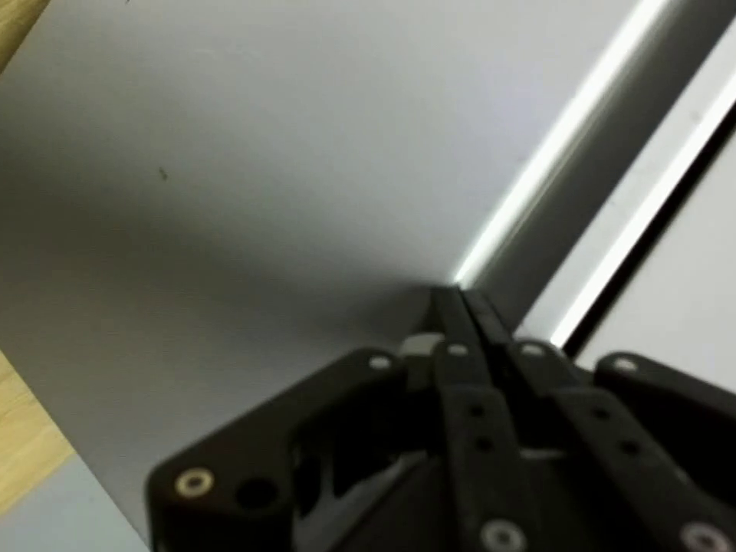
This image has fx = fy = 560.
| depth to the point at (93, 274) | 19.1 cm. |
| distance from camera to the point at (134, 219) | 18.7 cm. |
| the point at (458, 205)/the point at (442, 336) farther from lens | The point at (458, 205). |
